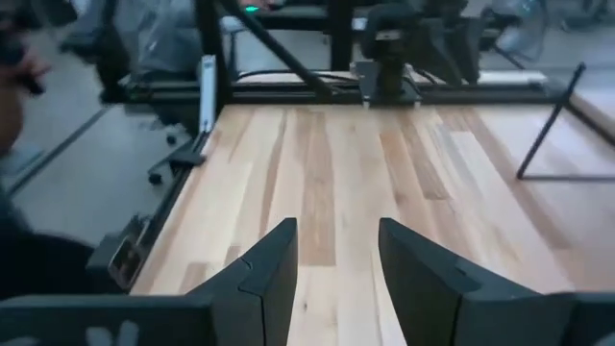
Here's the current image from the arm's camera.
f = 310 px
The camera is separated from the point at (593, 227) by 400 millimetres.
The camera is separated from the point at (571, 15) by 3338 millimetres.
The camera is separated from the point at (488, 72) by 746 millimetres.
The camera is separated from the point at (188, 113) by 697 millimetres.
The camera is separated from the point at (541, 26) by 2966 millimetres.
